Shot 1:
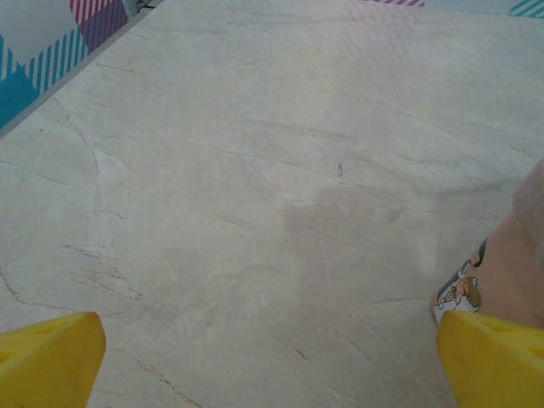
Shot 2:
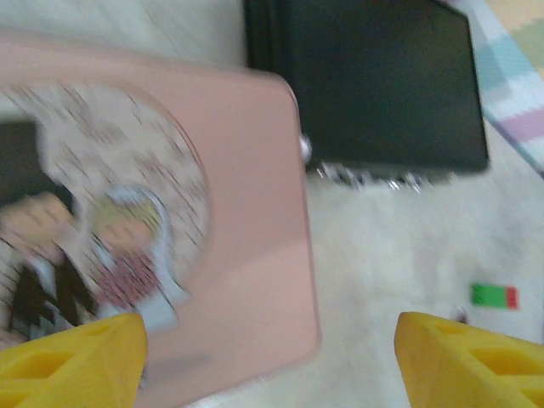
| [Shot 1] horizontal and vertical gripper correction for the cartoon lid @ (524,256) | 7.2 cm right, then 1.8 cm up |
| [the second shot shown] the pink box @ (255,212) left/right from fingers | 0.7 cm left |
